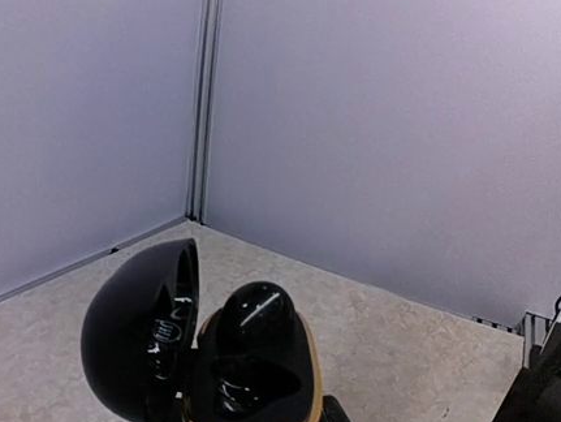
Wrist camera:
Query: i need the depth for the spot at [516, 7]
Answer in a sentence.
Result: The estimated depth of the spot at [516, 7] from the camera is 0.641 m.
Query: So how far away from us is the spot at [414, 82] in this picture? Answer in a sentence.
Result: The z-distance from the camera to the spot at [414, 82] is 0.759 m.
Query: Length of the straight line joining the spot at [506, 34] and the spot at [516, 7]? Reply in plain English.
Result: Straight-line distance, the spot at [506, 34] to the spot at [516, 7]: 0.050 m.
Query: From the spot at [107, 391], how far is the spot at [405, 154]? Answer in a sentence.
Result: The estimated distance from the spot at [405, 154] to the spot at [107, 391] is 0.775 m.
Query: Let me know the depth of the spot at [405, 154]. Answer in a sentence.
Result: The spot at [405, 154] is at a depth of 0.803 m.
Query: Let me know the depth of the spot at [287, 409]. Answer in a sentence.
Result: The range from the camera to the spot at [287, 409] is 0.074 m.
Query: The spot at [506, 34] — depth? Answer in a sentence.
Result: The spot at [506, 34] appears at a camera distance of 0.662 m.
